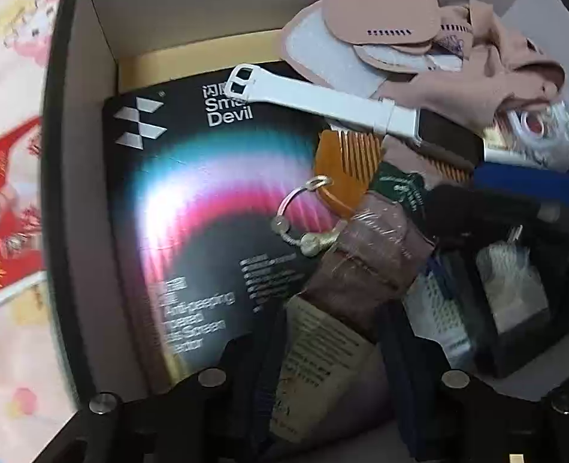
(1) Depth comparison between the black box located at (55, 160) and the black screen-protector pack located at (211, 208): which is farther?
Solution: black screen-protector pack
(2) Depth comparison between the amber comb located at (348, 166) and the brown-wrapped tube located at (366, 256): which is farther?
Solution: amber comb
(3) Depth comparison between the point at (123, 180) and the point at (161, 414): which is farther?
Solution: point at (123, 180)
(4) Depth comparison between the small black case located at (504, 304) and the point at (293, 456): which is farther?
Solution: small black case located at (504, 304)
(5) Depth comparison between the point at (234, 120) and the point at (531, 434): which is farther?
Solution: point at (234, 120)
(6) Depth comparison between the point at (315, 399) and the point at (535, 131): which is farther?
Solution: point at (535, 131)
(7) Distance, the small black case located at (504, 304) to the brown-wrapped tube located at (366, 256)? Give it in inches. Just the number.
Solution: 3.5
